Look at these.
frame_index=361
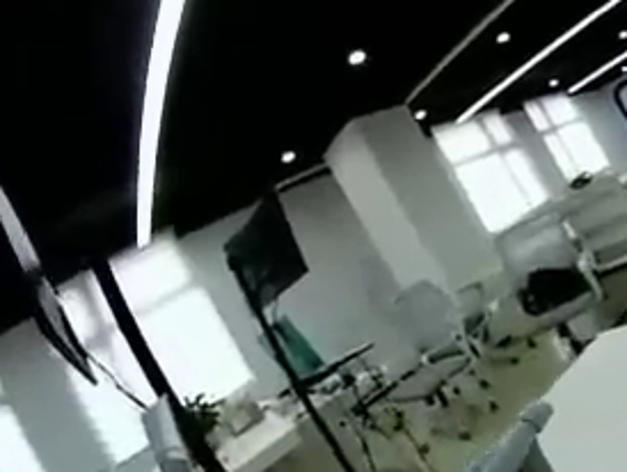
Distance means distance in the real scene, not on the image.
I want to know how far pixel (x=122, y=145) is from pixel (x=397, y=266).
Roughly 9.2 ft in a straight line.
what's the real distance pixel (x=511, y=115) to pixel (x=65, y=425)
About 19.2 ft apart.
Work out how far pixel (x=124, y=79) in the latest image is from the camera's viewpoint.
About 9.3 ft.
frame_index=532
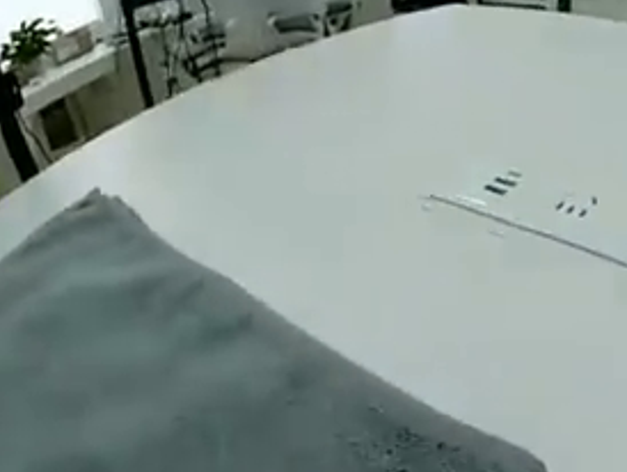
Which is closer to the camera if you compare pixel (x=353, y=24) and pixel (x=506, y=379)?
The closer one is pixel (x=506, y=379).
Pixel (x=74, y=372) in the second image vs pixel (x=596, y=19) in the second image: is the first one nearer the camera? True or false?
True.
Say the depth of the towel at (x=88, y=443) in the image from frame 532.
Around 0.5 ft.
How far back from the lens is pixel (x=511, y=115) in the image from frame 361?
It's about 17.2 ft away.
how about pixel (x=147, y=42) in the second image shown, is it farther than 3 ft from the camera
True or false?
True.
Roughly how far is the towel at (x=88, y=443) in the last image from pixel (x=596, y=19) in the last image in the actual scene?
About 2.6 ft apart.
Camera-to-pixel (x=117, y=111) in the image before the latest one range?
That's 10.2 ft.
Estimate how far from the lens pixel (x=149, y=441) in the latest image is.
0.5 ft from the camera.
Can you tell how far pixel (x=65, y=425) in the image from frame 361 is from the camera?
Somewhere near 13.2 ft.
